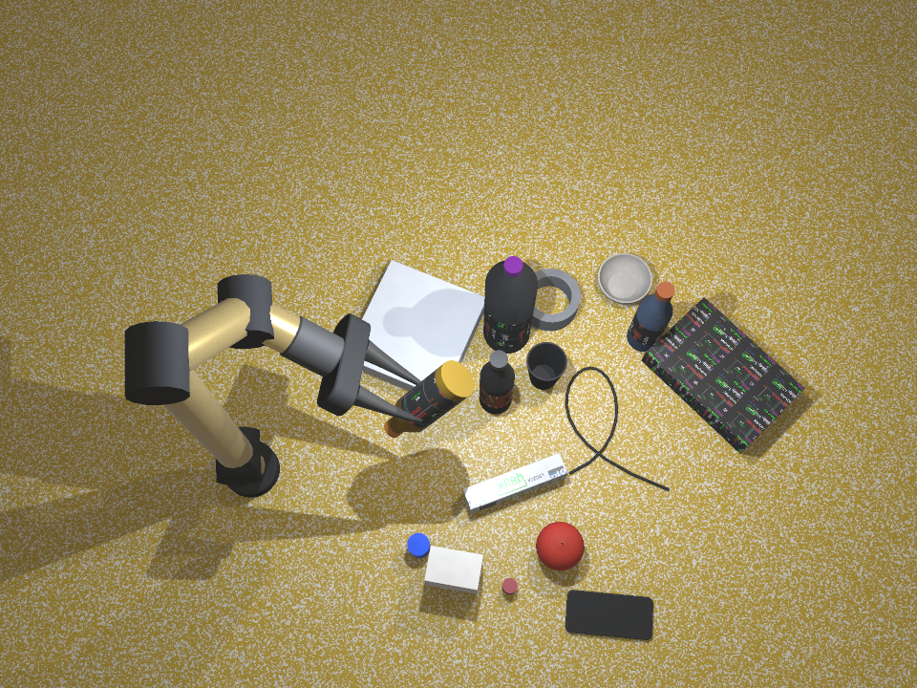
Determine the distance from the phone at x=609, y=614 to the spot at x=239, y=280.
0.85 metres

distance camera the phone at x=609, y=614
1.67 metres

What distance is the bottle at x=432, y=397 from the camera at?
1.43 metres

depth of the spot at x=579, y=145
1.98 metres

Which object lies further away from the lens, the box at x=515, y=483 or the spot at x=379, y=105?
the spot at x=379, y=105

